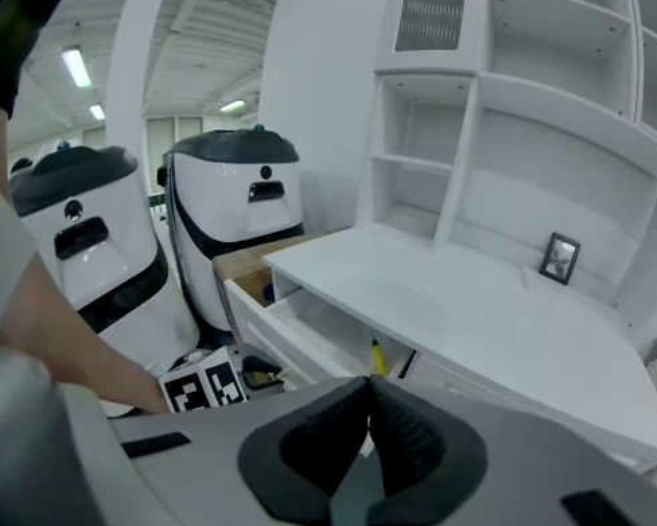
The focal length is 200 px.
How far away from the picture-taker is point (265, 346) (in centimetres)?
38.2

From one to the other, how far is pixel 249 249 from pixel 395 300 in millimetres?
541

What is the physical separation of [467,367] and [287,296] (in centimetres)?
47.2

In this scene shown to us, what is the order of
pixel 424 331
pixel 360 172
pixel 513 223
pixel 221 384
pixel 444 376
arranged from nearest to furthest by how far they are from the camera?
pixel 221 384 → pixel 444 376 → pixel 424 331 → pixel 513 223 → pixel 360 172

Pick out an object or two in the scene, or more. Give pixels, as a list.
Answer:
- shelves (567, 62)

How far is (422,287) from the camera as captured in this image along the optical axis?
40.4 centimetres

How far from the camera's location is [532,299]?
0.360 metres

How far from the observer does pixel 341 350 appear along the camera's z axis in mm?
499

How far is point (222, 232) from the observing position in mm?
770

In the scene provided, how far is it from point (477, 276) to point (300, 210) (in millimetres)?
857

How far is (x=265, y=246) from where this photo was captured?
738 mm

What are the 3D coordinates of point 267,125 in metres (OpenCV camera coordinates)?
(-0.462, -0.968, 1.318)

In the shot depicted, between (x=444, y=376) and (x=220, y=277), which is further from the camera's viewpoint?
(x=220, y=277)

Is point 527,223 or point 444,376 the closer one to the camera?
point 444,376

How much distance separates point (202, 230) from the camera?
0.757m

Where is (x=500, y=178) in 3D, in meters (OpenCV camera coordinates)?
(0.586, -0.315, 0.533)

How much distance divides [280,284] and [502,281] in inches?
24.32

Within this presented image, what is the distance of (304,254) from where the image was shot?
1.685ft
